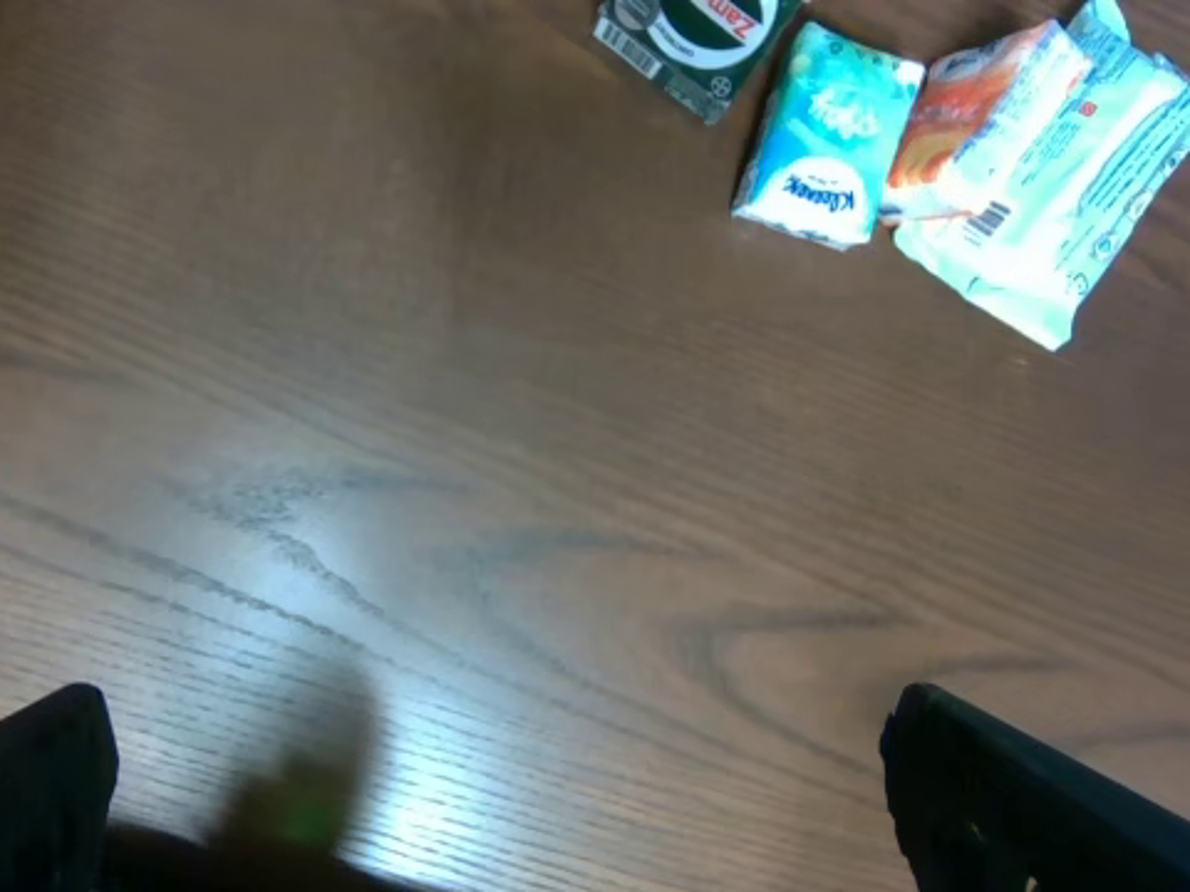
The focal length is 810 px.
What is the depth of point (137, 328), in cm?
32.8
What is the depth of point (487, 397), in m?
0.346
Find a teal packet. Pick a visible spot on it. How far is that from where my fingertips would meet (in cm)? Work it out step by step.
Where the fingertips would meet: at (481, 732), depth: about 9.5 cm
Teal packet: at (846, 90), depth: about 31.3 cm
Forward = object depth - fingertip depth = 31.3 - 9.5 = 21.8 cm
Right of the fingertips: about 14.1 cm
Down from the fingertips: about -17.4 cm
Straight-line distance = sqrt(forward^2 + right^2 + down^2) = sqrt(21.8^2 + 14.1^2 + (-17.4)^2) = 31.3 cm
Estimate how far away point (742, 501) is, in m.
0.363
